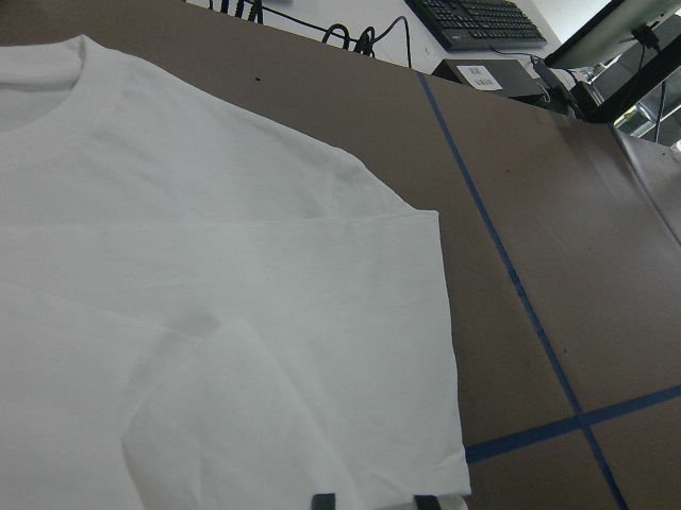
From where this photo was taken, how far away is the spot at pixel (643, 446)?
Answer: 41.4 cm.
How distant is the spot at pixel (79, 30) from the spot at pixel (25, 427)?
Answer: 27.3 cm.
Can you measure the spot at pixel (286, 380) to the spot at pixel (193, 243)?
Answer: 10.0 cm.
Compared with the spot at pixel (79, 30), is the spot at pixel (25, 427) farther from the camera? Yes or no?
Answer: No.
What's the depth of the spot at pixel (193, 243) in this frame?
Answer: 30.0 cm.
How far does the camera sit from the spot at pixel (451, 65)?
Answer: 71.4 cm.
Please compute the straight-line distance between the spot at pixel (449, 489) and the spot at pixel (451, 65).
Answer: 60.5 cm.
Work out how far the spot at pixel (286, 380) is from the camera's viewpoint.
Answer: 28.3 cm.
